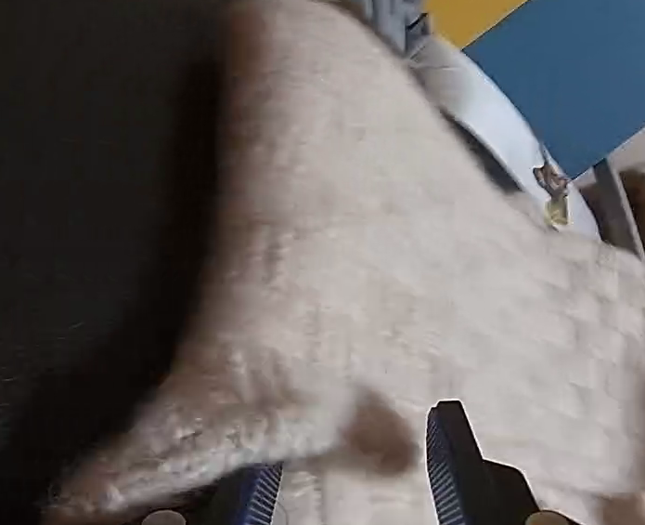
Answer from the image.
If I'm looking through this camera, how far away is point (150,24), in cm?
Looks like 18.1 centimeters.
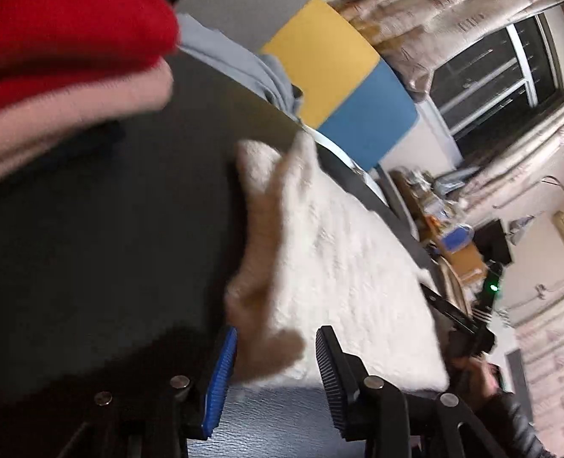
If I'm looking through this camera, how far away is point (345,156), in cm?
Looks like 94.3 centimeters.
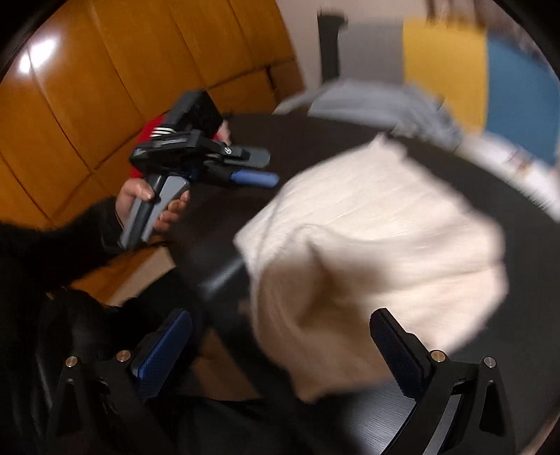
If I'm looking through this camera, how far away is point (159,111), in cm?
Looks like 84.4 centimeters.
